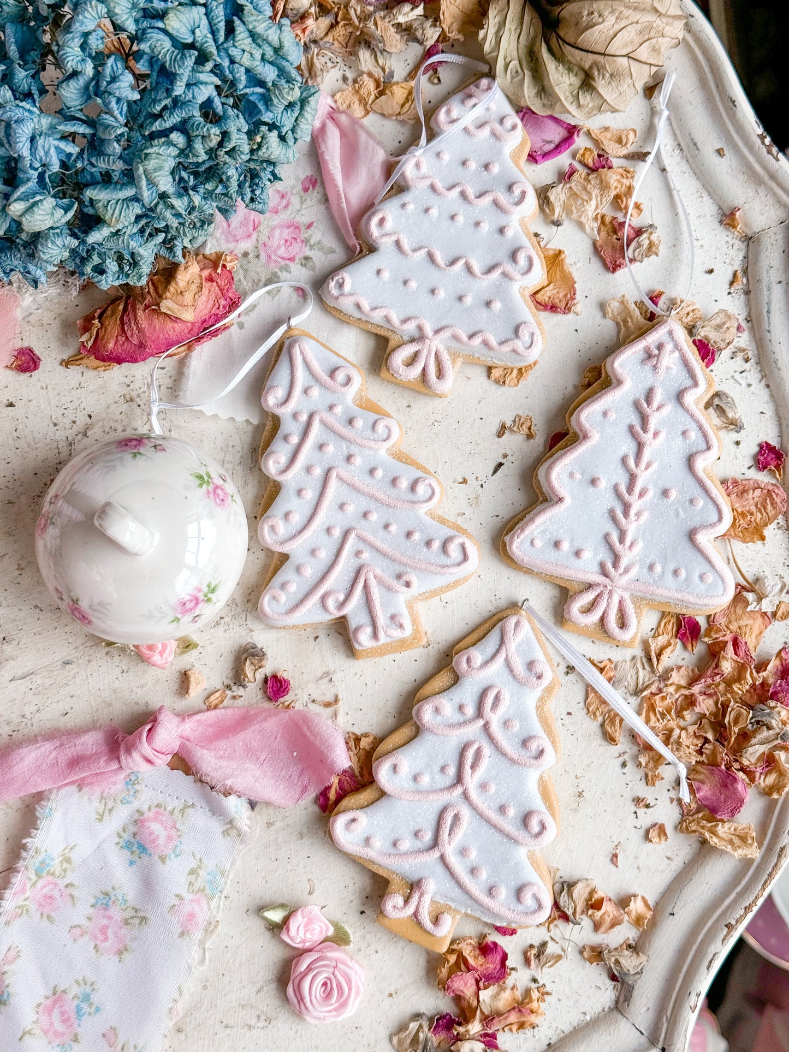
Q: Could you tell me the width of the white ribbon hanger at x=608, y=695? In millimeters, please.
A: 4 millimeters.
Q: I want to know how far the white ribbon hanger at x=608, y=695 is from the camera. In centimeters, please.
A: 31.4 centimeters.
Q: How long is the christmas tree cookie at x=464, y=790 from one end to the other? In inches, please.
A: 3.6 inches.
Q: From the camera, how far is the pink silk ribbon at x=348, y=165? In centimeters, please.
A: 32.8 centimeters.
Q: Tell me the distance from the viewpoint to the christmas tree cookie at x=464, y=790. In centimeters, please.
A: 30.7 centimeters.
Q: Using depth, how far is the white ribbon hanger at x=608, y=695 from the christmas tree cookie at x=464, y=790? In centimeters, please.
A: 4.6 centimeters.
